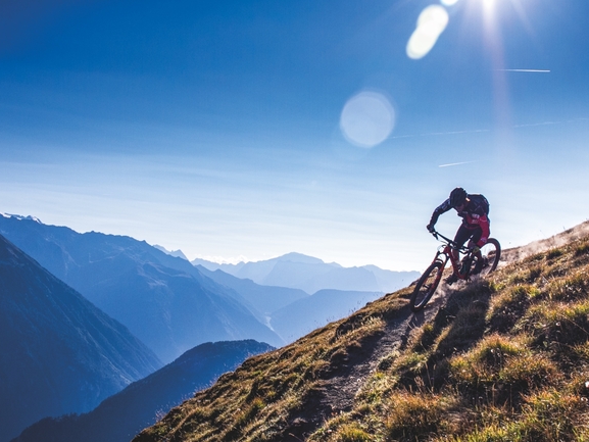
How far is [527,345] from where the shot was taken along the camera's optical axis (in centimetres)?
755

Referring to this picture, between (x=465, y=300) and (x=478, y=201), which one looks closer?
(x=465, y=300)

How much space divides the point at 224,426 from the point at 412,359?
301 inches

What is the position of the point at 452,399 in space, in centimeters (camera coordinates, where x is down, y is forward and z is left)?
(344, 664, -305)

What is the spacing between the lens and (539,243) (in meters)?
20.7

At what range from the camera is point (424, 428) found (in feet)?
20.7

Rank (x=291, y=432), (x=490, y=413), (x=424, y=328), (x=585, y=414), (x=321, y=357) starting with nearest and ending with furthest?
(x=585, y=414), (x=490, y=413), (x=291, y=432), (x=424, y=328), (x=321, y=357)

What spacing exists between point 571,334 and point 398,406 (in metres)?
3.99

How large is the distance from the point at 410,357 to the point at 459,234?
7.69 meters

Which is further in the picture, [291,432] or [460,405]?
[291,432]

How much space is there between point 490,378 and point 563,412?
1938 mm

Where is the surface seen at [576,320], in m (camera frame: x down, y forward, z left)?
(2.18, 7.56, -6.19)

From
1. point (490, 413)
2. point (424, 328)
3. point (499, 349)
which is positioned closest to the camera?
point (490, 413)

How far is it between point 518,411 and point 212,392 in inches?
641

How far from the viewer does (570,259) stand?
41.5 ft

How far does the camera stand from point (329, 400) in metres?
10.2

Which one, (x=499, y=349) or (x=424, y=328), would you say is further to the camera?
(x=424, y=328)

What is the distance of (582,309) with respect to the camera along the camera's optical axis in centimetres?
765

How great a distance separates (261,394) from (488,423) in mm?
9701

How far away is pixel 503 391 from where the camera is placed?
6479 millimetres

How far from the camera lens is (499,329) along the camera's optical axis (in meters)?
9.34

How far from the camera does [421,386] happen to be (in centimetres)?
786

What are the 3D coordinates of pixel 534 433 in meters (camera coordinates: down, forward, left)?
(3.03, 4.91, -3.42)
